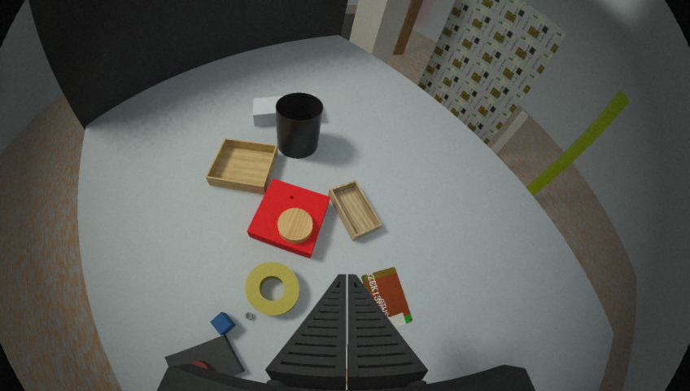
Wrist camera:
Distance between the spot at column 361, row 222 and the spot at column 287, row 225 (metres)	0.115
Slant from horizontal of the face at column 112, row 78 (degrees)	90
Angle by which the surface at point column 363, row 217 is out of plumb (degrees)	90
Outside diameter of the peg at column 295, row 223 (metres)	0.046
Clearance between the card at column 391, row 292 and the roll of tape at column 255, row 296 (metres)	0.087
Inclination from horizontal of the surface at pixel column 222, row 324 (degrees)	1
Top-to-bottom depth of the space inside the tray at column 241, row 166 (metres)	0.020
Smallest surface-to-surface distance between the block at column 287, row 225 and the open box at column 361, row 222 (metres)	0.006
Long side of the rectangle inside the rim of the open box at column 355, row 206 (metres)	0.079
